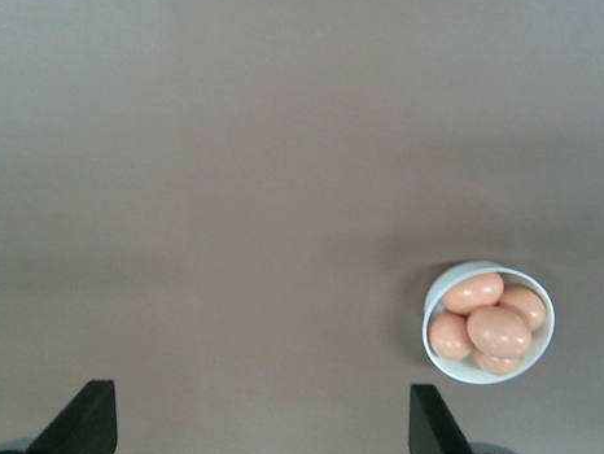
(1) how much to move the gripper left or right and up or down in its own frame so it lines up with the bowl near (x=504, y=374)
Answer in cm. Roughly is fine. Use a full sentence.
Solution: The in-plane displacement from the gripper axis to the bowl near (x=504, y=374) amounts to 20 cm right and 13 cm down.
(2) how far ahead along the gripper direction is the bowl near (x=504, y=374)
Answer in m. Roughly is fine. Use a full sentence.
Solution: For the fingertips to be even with the bowl near (x=504, y=374), the arm must advance 0.29 m.
